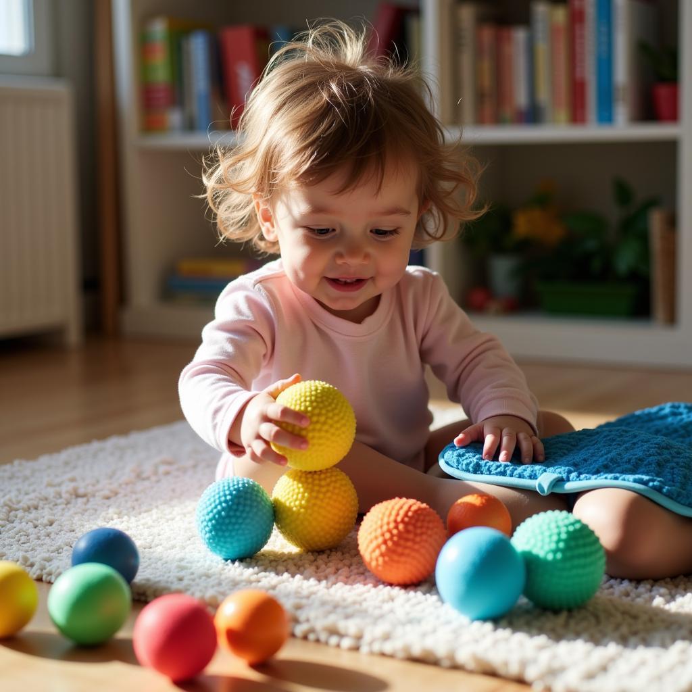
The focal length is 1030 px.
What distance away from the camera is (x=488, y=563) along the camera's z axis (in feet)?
2.69

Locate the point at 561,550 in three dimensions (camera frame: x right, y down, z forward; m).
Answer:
(0.18, 0.17, 0.85)

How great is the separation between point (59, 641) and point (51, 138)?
77.3 inches

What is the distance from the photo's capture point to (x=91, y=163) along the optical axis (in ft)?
9.66

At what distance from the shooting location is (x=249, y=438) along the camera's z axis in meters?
0.99

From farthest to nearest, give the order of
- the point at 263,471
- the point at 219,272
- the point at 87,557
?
the point at 219,272, the point at 263,471, the point at 87,557

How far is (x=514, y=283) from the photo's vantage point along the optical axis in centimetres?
254

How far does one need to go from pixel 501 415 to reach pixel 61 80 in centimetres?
204

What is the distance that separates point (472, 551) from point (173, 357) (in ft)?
5.50

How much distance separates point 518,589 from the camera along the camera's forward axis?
0.84 m

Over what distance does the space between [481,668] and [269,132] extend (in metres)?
0.65

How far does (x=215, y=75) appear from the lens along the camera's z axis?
2.75m

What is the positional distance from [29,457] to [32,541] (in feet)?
1.47

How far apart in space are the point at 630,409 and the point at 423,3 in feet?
3.76

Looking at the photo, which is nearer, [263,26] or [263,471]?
[263,471]

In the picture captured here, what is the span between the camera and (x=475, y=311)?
2.50m

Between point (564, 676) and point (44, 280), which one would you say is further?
point (44, 280)

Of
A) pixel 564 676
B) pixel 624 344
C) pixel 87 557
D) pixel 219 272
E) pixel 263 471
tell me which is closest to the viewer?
pixel 564 676

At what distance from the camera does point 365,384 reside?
122 centimetres

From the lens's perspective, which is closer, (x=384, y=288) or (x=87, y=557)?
(x=87, y=557)

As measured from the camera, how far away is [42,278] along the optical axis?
2584mm

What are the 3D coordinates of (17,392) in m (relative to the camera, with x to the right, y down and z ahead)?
(-0.64, 0.09, 2.02)

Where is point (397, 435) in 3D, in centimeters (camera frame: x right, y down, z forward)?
(6, 11, 124)
